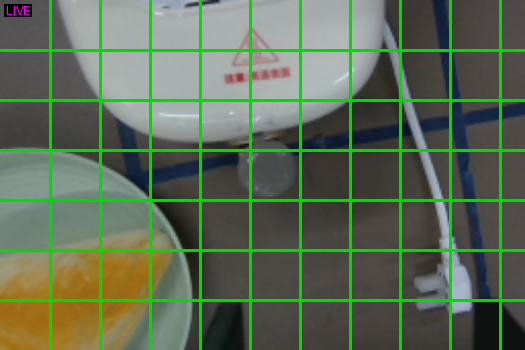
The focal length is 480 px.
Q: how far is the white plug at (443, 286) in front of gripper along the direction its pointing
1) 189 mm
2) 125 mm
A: 1
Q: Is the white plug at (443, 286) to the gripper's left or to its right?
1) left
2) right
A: 2
